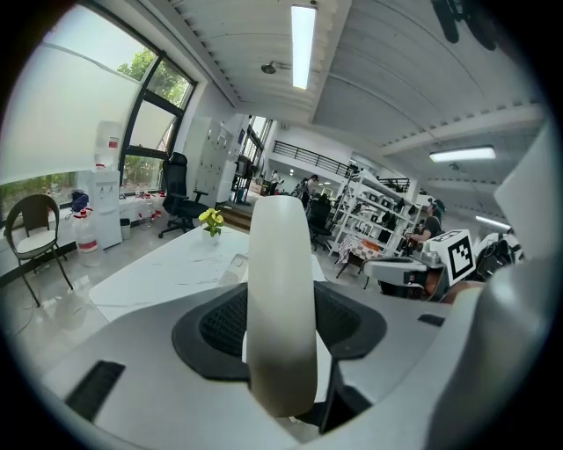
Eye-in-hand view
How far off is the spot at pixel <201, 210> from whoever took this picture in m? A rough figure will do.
1.7 metres

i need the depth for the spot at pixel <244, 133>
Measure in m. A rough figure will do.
3.8 metres

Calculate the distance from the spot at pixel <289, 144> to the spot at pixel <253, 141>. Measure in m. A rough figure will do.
1.6 metres

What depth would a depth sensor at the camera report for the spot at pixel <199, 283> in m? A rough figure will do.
0.3 metres

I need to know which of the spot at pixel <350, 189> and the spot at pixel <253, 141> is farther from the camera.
the spot at pixel <253, 141>

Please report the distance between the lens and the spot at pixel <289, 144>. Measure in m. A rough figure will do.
4.7 metres

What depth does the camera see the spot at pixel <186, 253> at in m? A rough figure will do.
0.4 metres

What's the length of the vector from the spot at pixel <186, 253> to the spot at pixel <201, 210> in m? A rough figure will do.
1.5 metres

